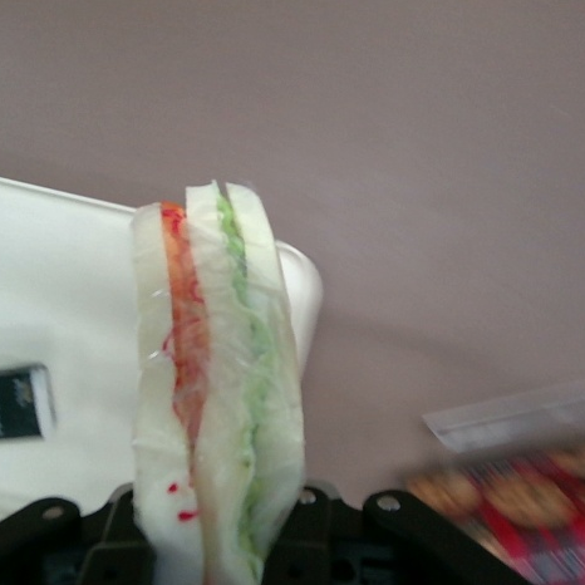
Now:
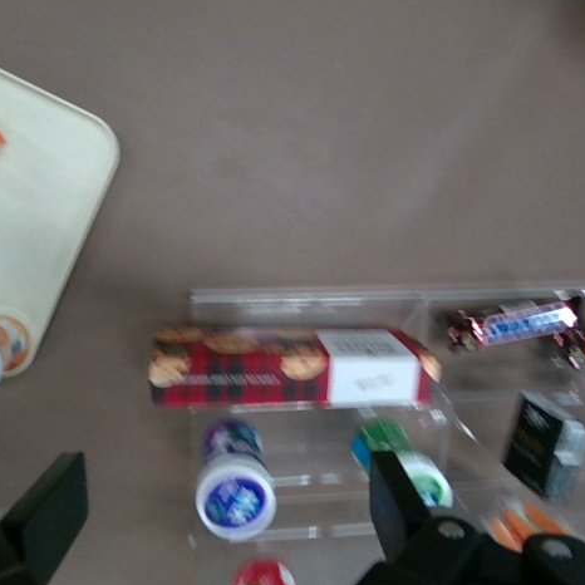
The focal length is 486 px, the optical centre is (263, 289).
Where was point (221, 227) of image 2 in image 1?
[452, 339]
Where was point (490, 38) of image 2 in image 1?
out of view
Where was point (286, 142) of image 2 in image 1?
[514, 218]
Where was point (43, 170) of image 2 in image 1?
hidden
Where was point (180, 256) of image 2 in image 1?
[408, 384]
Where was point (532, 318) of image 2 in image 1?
out of view
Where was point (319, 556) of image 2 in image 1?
out of view
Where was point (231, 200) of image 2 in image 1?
[459, 303]
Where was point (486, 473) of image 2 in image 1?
out of view
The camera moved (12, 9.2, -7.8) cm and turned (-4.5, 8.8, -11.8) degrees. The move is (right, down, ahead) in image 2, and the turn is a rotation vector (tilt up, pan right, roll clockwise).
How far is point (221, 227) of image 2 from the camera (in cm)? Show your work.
Match in image 1: (452, 339)
Lens distortion: small
With the camera's turn undone = (452, 339) rotated by (4.5, -8.8, 11.8) degrees = (360, 328)
Parallax in x = 360 - 221 = 139 px
Pixels from centre = 360 - 263 = 97 px
Depth = (focal length * move right - pixels from centre * move ahead) / parallax = (486 * 12 - 97 * (-7.8)) / 139 = (5832 - (-756.6)) / 139 = 6588.6 / 139 = 47.4 cm
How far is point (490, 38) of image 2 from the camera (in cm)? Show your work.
Match in image 1: out of view, so can't triangulate
Depth by eye ~ 46.8 cm
